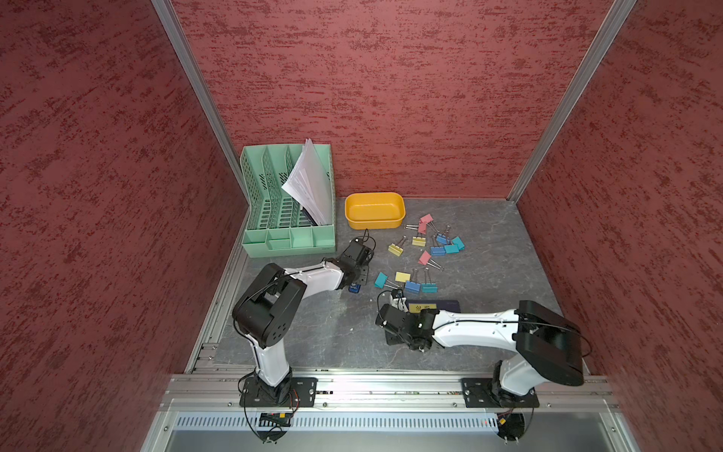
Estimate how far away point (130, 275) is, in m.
0.638
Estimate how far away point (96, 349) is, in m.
0.560
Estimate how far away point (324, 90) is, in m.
0.889
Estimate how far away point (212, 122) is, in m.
0.950
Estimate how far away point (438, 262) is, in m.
1.028
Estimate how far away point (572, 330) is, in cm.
47.7
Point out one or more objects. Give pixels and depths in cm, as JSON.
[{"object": "pink binder clip top", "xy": [427, 218], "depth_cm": 113.8}, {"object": "green file organizer", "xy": [278, 224], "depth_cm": 113.2}, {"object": "teal binder clip", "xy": [458, 241], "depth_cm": 105.9}, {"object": "white paper stack", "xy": [308, 180], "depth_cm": 95.2}, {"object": "aluminium front rail", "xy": [431, 392], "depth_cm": 76.7}]
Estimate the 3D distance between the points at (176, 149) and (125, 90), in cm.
19.0
